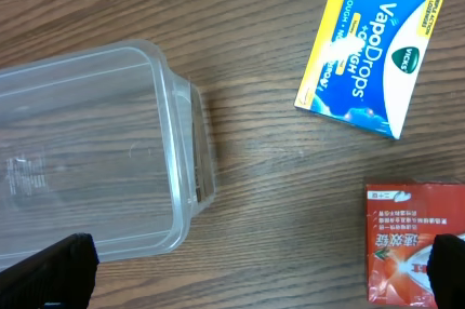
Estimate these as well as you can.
In this gripper-camera view, which is farther from the fingertips: the blue lozenge box at column 382, row 12 or the container at column 77, row 125?
=> container
what side of the gripper is the red box at column 417, row 210 on, horizontally speaking, in this image?
=> right
If someone slid the red box at column 417, row 210 over to the container at column 77, row 125, would it travel up or down in the frame?
=> up
